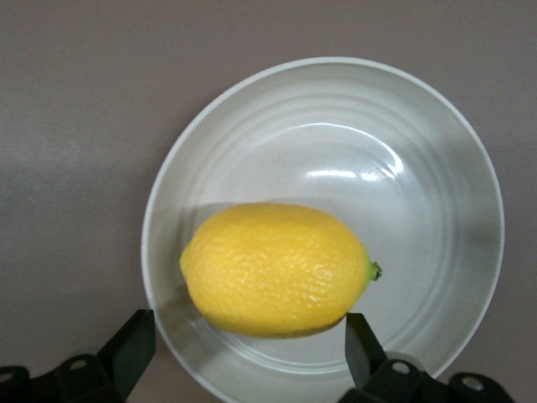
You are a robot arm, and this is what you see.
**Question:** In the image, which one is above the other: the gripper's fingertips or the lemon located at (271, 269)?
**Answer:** the lemon located at (271, 269)

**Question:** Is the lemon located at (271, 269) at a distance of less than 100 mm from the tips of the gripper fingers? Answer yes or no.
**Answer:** yes

